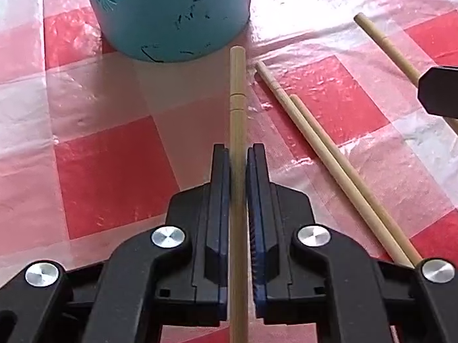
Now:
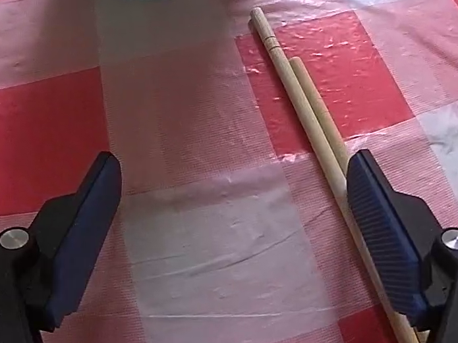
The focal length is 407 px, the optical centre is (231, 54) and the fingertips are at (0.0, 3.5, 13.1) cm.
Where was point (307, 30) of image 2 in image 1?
[302, 73]
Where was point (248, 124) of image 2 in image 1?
[272, 142]
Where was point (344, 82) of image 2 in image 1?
[335, 106]
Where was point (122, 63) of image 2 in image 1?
[168, 111]
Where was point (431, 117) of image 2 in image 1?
[402, 122]
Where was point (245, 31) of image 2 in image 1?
[254, 80]
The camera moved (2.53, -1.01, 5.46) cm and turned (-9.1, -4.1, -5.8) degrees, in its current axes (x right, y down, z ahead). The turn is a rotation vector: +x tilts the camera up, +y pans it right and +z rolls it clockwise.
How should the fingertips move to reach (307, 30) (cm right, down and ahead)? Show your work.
In image 1: (302, 73)
Lens distortion: small
Without the rotation = (302, 73) rotated by (9.1, 4.1, 5.8) degrees = (334, 17)
Parallax in x = 334 - 307 = 27 px
Pixels from centre = 334 - 231 = 103 px
Depth = (focal length * move right - pixels from centre * move ahead) / parallax = (407 * 2.53 - 103 * 5.46) / 27 = (1029.71 - 562.38) / 27 = 467.33 / 27 = 17.3 cm
Right of the camera = (x - centre x) * depth / focal length = (307 - 231) * 17.3 / 407 = 3.2 cm
Down from the camera = (y - centre y) * depth / focal length = (30 - 54) * 17.3 / 407 = -1.0 cm
From the fingertips = (right, down, depth) - fingertips = (3.2, -1.0, 17.3) - (0.0, 3.5, 13.1) = (3.2, -4.5, 4.2) cm
Is that point where the fingertips would close? no
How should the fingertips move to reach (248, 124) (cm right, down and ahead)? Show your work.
In image 1: (272, 142)
Lens distortion: small
Without the rotation = (272, 142) rotated by (9.1, 4.1, 5.8) degrees = (295, 82)
Parallax in x = 295 - 248 = 47 px
Pixels from centre = 295 - 231 = 64 px
Depth = (focal length * move right - pixels from centre * move ahead) / parallax = (407 * 2.53 - 64 * 5.46) / 47 = (1029.71 - 349.44) / 47 = 680.27 / 47 = 14.5 cm
Right of the camera = (x - centre x) * depth / focal length = (248 - 231) * 14.5 / 407 = 0.6 cm
Down from the camera = (y - centre y) * depth / focal length = (124 - 54) * 14.5 / 407 = 2.5 cm
From the fingertips = (right, down, depth) - fingertips = (0.6, 2.5, 14.5) - (0.0, 3.5, 13.1) = (0.6, -1.0, 1.4) cm
Is that point where the fingertips would close? no
